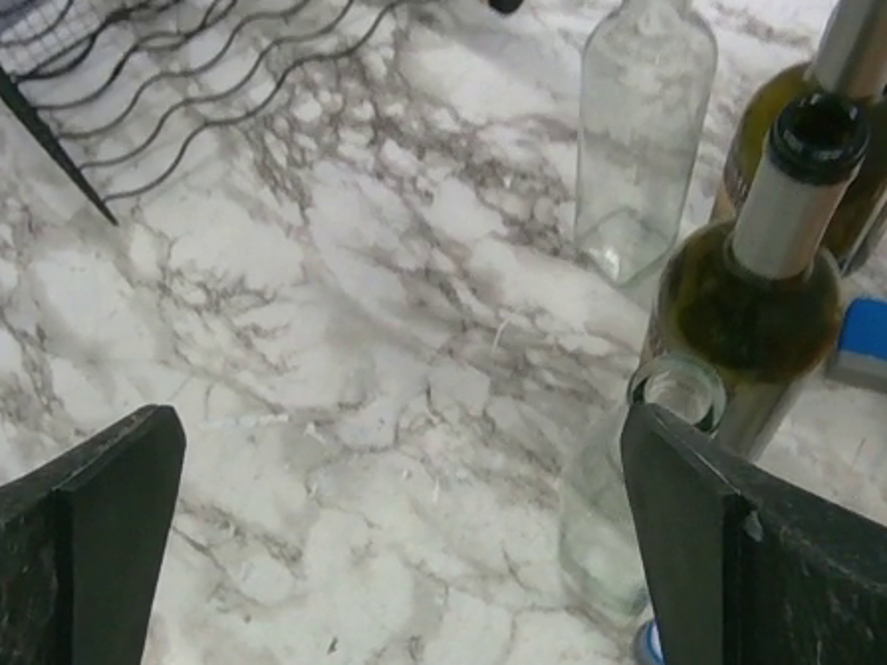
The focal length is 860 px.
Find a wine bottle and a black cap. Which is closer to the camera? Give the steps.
Wine bottle: pixel (749, 310), depth ~ 32.6 cm
Black cap: pixel (818, 135), depth ~ 26.2 cm
Depths: 26.2 < 32.6
Closer to the camera: black cap
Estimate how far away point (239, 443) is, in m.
0.550
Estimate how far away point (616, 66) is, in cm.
41.4
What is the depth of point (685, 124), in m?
0.440
